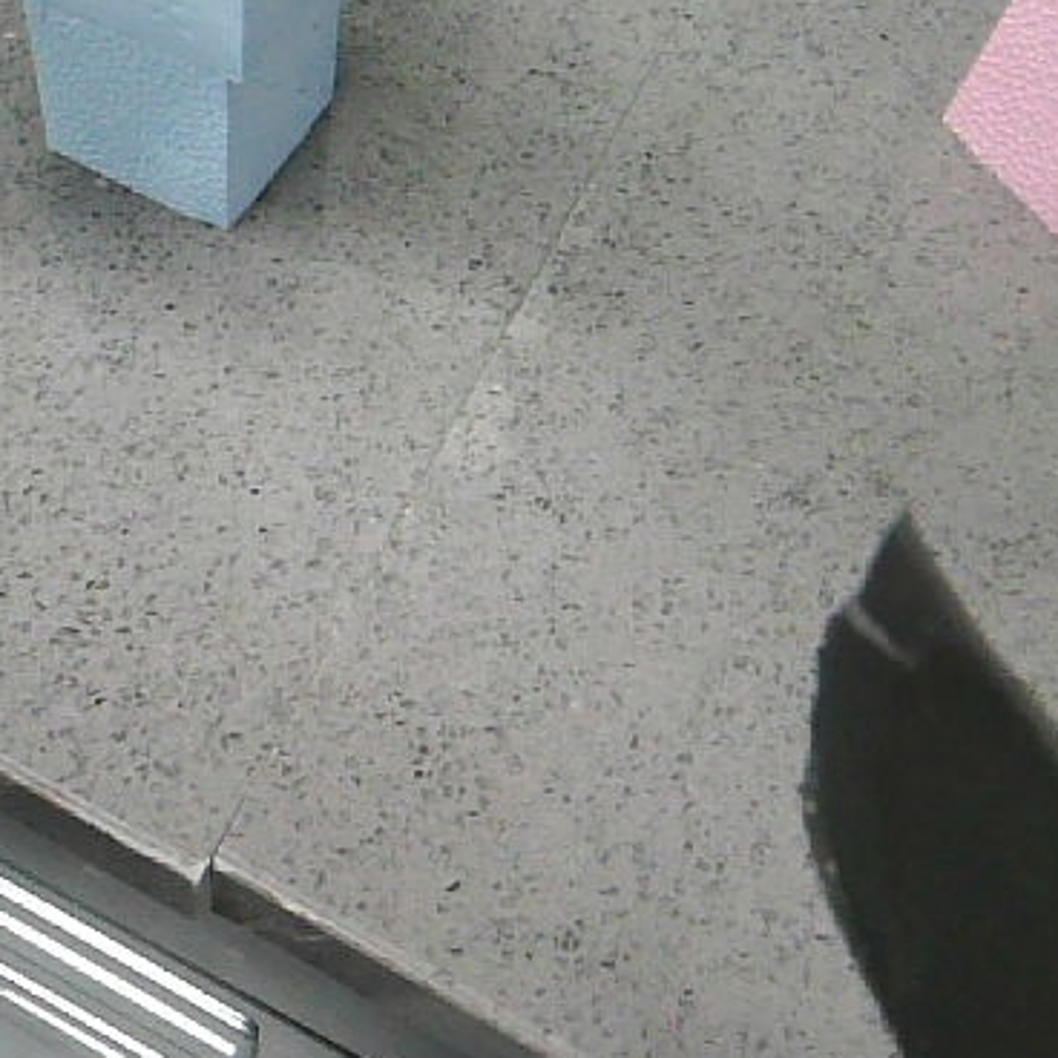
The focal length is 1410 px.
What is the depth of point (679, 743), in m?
0.315
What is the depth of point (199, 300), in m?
0.376
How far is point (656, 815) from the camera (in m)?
0.306
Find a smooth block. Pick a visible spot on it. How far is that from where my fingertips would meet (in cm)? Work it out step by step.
Where the fingertips would meet: pixel (363, 740), depth ~ 11.7 cm
Smooth block: pixel (199, 139), depth ~ 36.3 cm
Ahead = object depth - fingertip depth = 36.3 - 11.7 = 24.6 cm
Right of the fingertips ~ -3.6 cm
Down from the fingertips ~ -8.6 cm
Straight-line distance = sqrt(ahead**2 + right**2 + down**2) = sqrt(24.6**2 + (-3.6)**2 + (-8.6)**2) = 26.3 cm
